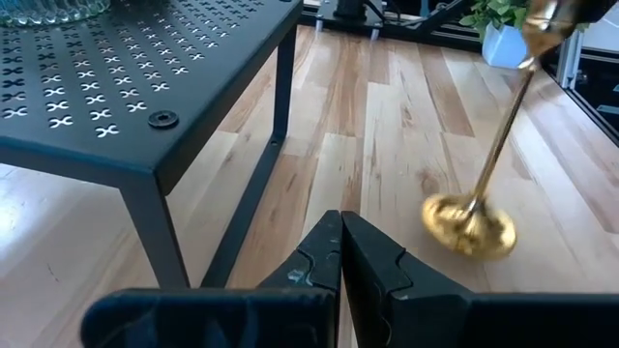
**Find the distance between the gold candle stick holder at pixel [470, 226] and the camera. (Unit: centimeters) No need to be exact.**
Approximately 24cm.

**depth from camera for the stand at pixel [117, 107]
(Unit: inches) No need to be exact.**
It's roughly 4in from the lens.

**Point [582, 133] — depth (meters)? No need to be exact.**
Around 0.40m.

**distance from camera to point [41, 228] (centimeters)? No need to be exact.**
I'd estimate 23cm.

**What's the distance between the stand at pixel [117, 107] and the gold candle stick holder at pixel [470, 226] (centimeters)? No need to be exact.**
My estimate is 23cm.

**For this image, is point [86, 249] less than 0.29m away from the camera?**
Yes.

